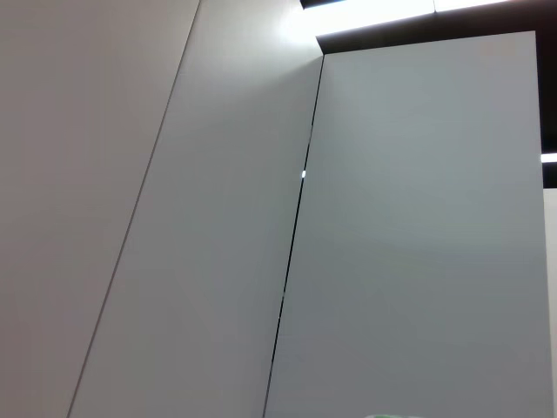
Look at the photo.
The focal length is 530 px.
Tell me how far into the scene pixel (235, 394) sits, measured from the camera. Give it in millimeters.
It's about 745 millimeters away.
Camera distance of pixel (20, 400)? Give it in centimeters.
The camera is 41.5 centimeters from pixel (20, 400).
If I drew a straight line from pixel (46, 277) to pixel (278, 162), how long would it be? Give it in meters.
Best guess: 0.530 meters.
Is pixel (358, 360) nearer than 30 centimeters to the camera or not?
No
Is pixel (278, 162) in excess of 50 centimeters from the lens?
Yes
